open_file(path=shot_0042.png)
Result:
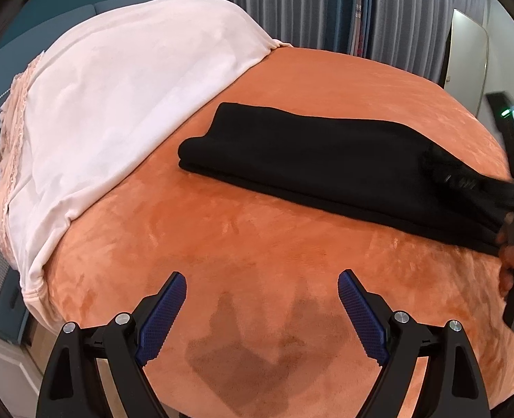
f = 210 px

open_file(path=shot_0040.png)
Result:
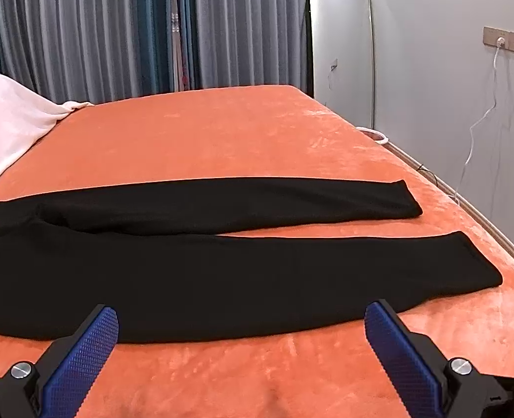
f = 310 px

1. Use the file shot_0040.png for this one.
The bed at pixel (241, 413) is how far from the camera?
~21.4 centimeters
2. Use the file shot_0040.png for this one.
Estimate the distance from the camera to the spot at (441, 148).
~136.2 centimeters
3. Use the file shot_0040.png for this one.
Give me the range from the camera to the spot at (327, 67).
~235.2 centimeters
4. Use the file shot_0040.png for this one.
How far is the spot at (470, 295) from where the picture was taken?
~31.0 centimeters
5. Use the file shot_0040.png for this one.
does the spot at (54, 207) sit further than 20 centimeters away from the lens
Yes
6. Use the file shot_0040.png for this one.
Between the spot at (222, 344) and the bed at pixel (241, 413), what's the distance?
~7.9 centimeters
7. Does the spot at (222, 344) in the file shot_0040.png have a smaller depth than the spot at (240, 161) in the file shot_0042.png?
No
